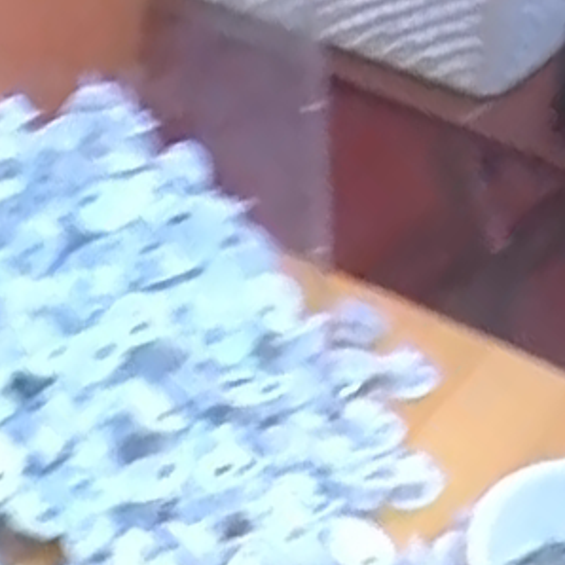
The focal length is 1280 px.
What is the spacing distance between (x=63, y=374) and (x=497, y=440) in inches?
9.96

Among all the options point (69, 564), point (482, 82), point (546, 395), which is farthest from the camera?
point (482, 82)

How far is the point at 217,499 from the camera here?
0.556 metres

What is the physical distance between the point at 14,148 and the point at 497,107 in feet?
1.093

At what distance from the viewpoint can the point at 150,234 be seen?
2.084ft

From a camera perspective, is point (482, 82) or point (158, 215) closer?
point (158, 215)

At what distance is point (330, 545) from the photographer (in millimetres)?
556

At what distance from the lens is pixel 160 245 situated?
0.633m

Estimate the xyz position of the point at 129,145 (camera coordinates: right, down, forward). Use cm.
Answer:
(-7.8, -7.0, 65.3)

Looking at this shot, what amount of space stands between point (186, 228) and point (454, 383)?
0.576ft

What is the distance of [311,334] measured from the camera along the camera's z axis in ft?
2.096

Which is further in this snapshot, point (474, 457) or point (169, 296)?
point (474, 457)

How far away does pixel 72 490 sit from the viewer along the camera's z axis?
1.820 feet

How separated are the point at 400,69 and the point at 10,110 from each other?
13.31 inches

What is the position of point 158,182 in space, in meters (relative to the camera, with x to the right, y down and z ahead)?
(-0.064, -0.051, 0.659)

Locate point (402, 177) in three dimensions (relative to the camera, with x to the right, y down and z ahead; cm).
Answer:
(9.9, -8.6, 105.2)

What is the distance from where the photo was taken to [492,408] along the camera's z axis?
0.698 metres

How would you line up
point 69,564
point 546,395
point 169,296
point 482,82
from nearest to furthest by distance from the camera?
point 69,564 → point 169,296 → point 546,395 → point 482,82

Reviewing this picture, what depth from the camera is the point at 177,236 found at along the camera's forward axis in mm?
636

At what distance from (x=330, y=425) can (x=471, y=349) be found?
0.362 ft

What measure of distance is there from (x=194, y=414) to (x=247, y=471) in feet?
0.137

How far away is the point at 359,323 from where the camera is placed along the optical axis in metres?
0.684
